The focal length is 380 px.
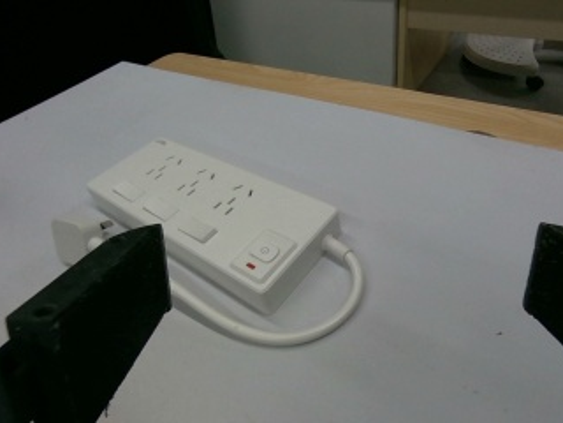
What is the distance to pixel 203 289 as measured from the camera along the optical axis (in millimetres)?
270

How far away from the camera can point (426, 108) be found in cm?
42.9

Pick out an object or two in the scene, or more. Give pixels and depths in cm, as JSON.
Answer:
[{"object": "plug", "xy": [74, 238], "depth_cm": 29.1}, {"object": "strip", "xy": [212, 219], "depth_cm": 28.4}]

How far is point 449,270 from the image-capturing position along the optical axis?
0.245m

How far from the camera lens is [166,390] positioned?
0.222m

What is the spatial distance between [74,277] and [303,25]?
63.46 inches

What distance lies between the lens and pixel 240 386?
0.215m

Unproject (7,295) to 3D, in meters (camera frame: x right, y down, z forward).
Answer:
(-0.202, 0.062, 0.298)

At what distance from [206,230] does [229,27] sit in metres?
1.631

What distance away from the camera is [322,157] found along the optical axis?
35.9cm

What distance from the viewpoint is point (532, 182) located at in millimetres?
290

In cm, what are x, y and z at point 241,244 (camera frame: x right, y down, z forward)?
(-2.6, 2.2, 26.1)

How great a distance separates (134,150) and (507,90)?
1564 mm

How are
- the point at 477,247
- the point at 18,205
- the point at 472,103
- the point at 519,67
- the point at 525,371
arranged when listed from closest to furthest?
the point at 525,371 → the point at 477,247 → the point at 18,205 → the point at 472,103 → the point at 519,67

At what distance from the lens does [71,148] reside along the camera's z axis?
1.477 feet

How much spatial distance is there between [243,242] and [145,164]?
0.148 m

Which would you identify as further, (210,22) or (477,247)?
(210,22)

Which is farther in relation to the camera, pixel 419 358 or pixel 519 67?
pixel 519 67
